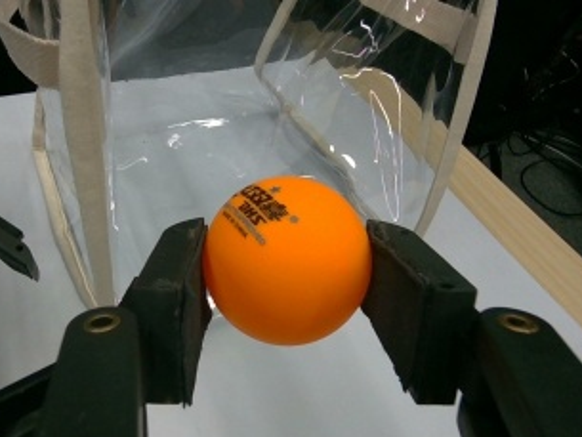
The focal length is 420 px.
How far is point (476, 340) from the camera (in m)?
0.065
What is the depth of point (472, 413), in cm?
6.5
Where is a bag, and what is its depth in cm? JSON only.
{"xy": [205, 96], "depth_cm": 42.9}
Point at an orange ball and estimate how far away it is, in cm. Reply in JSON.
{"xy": [287, 262], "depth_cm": 6.9}
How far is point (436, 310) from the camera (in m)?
0.067
